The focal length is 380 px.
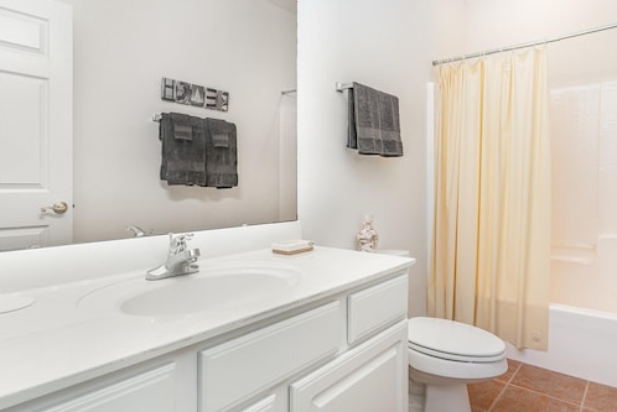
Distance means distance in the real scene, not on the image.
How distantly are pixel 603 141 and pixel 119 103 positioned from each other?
2.94 m

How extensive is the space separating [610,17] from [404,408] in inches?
109

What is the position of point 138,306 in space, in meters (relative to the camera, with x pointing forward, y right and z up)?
(0.94, -0.40, -0.24)

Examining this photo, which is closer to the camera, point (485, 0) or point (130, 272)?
point (130, 272)

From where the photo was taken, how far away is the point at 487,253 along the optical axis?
226cm

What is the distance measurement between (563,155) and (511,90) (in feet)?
2.81

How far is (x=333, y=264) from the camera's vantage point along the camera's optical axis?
47.8 inches

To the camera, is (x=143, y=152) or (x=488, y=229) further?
(x=488, y=229)

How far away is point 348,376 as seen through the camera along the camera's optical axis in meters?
1.05

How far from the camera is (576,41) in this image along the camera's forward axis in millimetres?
2537

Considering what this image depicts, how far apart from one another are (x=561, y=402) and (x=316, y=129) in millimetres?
1782

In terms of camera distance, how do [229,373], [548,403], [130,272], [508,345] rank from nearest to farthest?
1. [229,373]
2. [130,272]
3. [548,403]
4. [508,345]

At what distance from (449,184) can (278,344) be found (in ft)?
6.20

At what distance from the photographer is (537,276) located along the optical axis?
2.09 metres

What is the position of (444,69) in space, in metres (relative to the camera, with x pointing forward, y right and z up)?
(2.41, 0.88, 0.88)

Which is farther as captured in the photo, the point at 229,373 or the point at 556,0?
the point at 556,0

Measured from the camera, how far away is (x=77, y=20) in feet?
3.37

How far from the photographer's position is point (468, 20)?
2943 mm

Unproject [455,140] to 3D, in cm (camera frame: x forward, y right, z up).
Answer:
(237, 94, 42)

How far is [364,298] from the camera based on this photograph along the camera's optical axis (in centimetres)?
108

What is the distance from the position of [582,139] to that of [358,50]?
185cm

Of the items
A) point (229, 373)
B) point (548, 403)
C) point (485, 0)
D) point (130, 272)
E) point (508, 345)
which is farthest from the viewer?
point (485, 0)

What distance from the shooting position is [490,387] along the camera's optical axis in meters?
1.96
